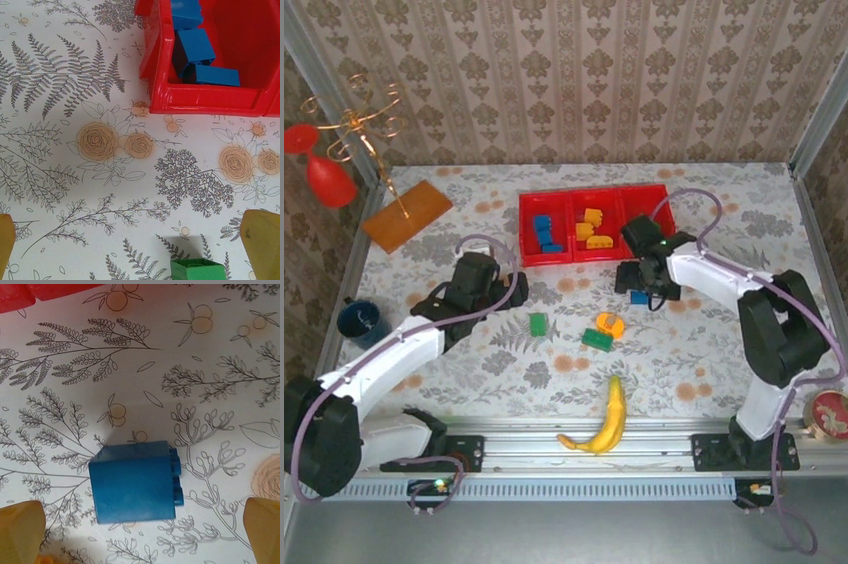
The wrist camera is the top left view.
If the end effector should aim straight at the green brick at (198, 270), what in-plane move is needed, in centimetres? Roughly is fine. 5cm right and 9cm down, roughly.
How far in the gripper's pointing direction does the green brick at (198, 270) lie beyond the fingertips, in centimetres? Roughly is fine. About 4cm along the axis.
